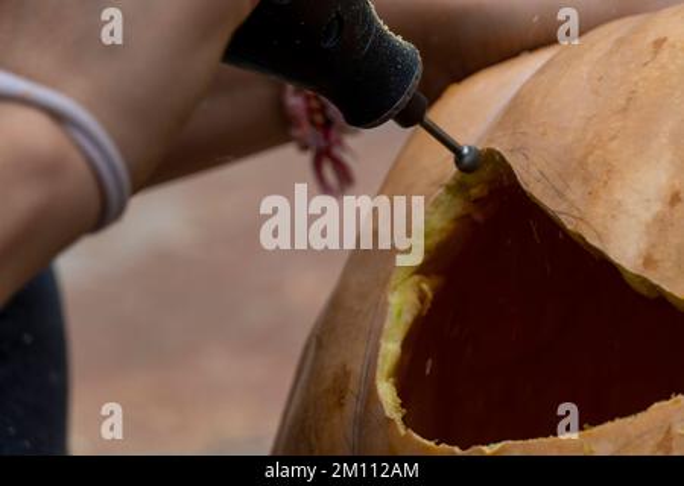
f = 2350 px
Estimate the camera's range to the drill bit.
Approximately 27.3 inches.
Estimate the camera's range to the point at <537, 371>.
Approximately 29.7 inches.
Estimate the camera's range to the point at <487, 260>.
Approximately 28.8 inches.
